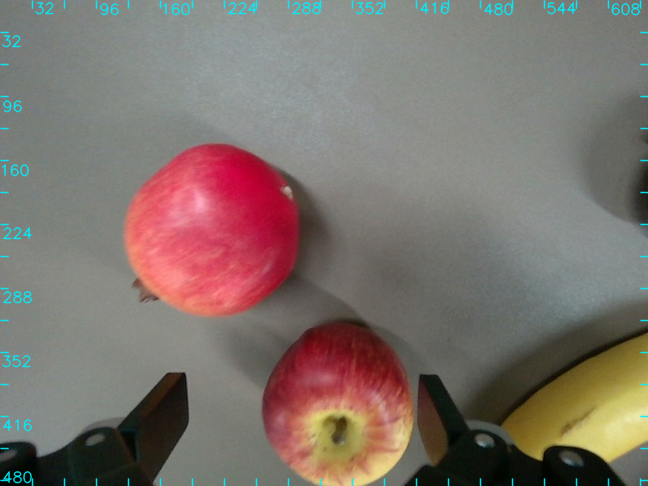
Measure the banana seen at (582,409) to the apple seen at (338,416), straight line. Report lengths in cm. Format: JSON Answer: {"value_cm": 12.2}
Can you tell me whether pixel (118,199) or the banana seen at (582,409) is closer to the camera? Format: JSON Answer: {"value": "banana seen at (582,409)"}
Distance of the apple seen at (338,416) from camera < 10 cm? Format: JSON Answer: {"value": false}
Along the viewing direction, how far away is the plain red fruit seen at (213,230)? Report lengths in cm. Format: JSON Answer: {"value_cm": 15.1}
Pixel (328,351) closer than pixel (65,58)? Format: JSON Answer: {"value": true}
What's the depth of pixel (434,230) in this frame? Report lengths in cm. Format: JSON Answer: {"value_cm": 21.4}
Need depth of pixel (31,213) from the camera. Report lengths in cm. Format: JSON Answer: {"value_cm": 23.2}
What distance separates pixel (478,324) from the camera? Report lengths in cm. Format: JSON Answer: {"value_cm": 22.2}
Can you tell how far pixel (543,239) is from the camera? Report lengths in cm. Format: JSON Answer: {"value_cm": 21.1}
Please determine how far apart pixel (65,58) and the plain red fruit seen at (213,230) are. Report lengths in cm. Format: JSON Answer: {"value_cm": 15.3}
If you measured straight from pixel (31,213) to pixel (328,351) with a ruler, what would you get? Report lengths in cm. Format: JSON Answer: {"value_cm": 19.7}
